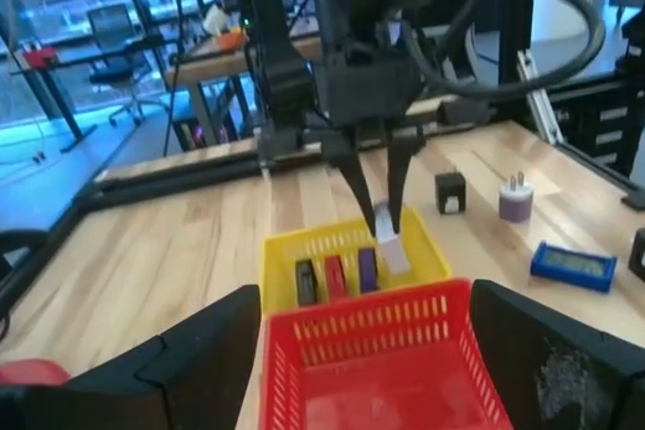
does the gripper need to shift right to line up with the red tray located at <376, 379>
Answer yes or no. -> yes
Which side of the fingers is the yellow tray located at <313, 243> on, and how far over, in centimetres? -> left by 3.1
Work out how far the red tray located at <376, 379> is from the camera's viewpoint. Measure in centimetres. Number only. -> 30.4
Need the vertical delta between the gripper's pointing axis and the red tray located at <376, 379> in end-effector coordinates. Measure in centimetres. -> down by 15.8
Along the tool's pointing axis, how far past the tip is the yellow tray located at <313, 243>, in centimetres? Number only. -> 27.2
